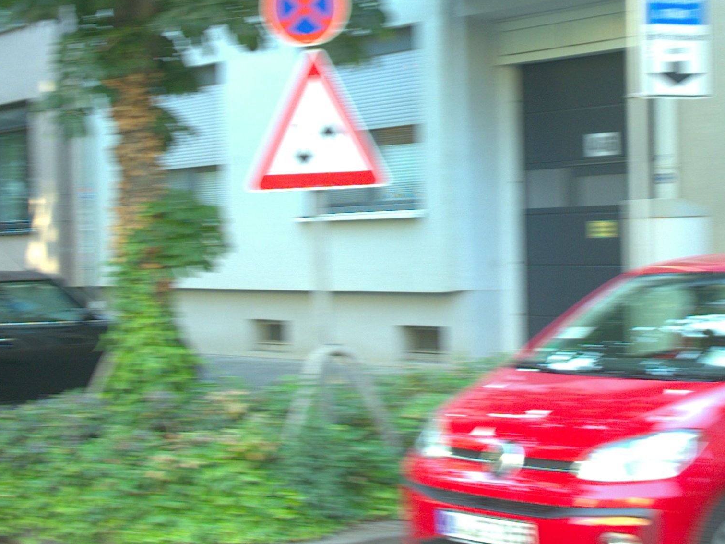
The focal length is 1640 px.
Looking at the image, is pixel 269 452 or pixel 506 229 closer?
pixel 269 452

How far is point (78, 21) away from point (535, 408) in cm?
385

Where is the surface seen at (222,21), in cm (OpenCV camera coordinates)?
(-76, -134, 887)

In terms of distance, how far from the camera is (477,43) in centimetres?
1621

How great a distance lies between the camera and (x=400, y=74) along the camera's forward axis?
17.2 m

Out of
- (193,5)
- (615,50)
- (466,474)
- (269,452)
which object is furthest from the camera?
(615,50)

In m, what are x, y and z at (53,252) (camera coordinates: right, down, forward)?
(-4.47, -0.27, 23.70)

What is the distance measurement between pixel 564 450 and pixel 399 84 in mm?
11066

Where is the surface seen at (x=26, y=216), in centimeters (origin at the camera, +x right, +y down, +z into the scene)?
(-527, -87, 2571)

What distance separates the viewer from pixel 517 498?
6541 mm

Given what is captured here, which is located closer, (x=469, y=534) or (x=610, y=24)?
(x=469, y=534)

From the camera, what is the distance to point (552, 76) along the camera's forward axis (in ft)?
53.4

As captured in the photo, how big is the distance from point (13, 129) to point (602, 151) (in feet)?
38.9

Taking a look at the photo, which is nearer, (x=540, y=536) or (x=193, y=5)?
(x=540, y=536)

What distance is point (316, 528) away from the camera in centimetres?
798

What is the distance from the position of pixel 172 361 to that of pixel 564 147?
7484mm

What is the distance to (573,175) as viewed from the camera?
16.8 m

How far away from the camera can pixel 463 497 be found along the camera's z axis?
6741mm

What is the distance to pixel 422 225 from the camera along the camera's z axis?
1676 centimetres

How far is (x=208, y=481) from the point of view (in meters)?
7.98

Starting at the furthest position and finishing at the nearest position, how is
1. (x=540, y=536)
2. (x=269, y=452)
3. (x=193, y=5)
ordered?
(x=193, y=5), (x=269, y=452), (x=540, y=536)

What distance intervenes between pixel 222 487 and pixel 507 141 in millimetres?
8993

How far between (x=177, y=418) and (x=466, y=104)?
7966 mm
